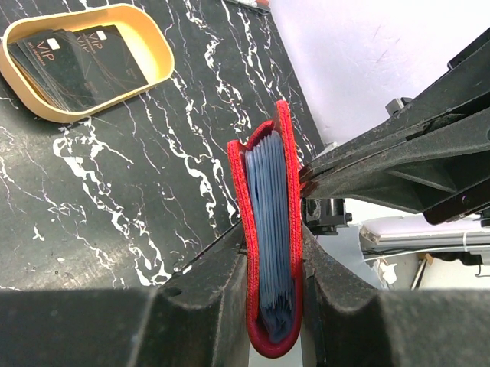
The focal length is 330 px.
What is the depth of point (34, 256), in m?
0.333
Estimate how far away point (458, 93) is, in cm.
13.8
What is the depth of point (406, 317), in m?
0.031
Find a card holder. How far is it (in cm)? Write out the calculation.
Pixel: (265, 164)
Opposite edges: (244, 233), (300, 226)
Span in pixels = √((300 − 244)² + (233 − 226)²) = 56 px
True span ≈ 1.8 cm
Distance from the camera = focal length × true span ÷ span in pixels = 330 × 1.8 ÷ 56 = 10.6 cm
